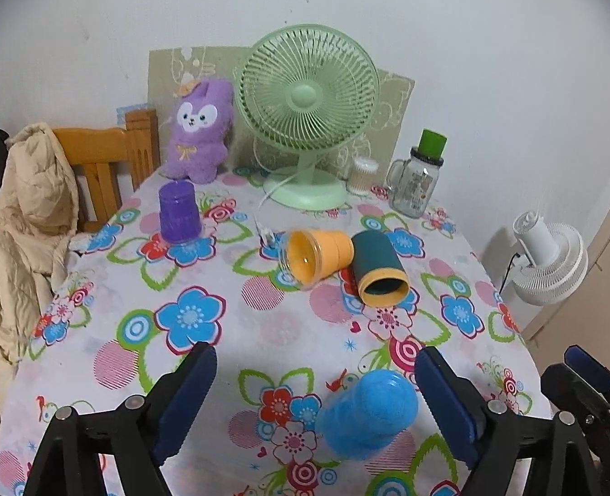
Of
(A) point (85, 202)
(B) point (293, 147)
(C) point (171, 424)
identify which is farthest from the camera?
(A) point (85, 202)

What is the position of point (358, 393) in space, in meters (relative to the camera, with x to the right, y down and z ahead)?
(0.037, 0.101, 0.174)

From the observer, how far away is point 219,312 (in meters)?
0.31

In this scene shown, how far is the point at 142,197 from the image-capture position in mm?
479

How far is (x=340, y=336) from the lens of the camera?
0.31 meters

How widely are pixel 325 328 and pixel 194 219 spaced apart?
0.790ft

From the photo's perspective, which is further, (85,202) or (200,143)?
(85,202)

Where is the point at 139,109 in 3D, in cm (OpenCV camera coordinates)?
(-38.6, -33.0, 51.0)

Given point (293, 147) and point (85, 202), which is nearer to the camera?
point (293, 147)

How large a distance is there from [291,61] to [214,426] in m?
0.44

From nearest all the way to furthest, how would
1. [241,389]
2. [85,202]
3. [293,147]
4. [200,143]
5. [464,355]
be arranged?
[241,389] → [464,355] → [293,147] → [200,143] → [85,202]

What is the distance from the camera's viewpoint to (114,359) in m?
0.23

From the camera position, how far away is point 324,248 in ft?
1.09

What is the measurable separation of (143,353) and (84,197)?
664mm

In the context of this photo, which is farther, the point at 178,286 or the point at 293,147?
the point at 293,147

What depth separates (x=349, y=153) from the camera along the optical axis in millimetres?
626

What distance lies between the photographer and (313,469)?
18.6cm

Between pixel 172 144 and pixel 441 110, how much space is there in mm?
608

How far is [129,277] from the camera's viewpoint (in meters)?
0.32

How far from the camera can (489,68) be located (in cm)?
46.6

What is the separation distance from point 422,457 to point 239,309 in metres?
0.26

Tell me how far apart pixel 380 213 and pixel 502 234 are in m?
0.55

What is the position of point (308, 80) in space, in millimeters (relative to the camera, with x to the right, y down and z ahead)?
(3, -236, 341)
